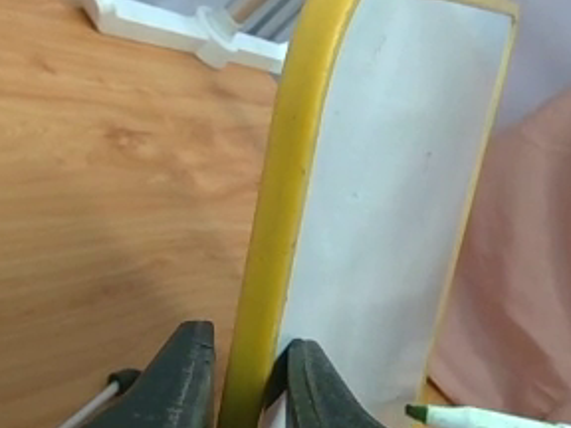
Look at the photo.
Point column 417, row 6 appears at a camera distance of 17 centimetres.
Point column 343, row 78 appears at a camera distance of 13 centimetres.
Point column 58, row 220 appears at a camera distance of 47 centimetres.
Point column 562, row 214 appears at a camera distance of 73 centimetres.
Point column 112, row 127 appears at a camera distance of 59 centimetres.
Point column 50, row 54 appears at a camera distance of 59 centimetres.
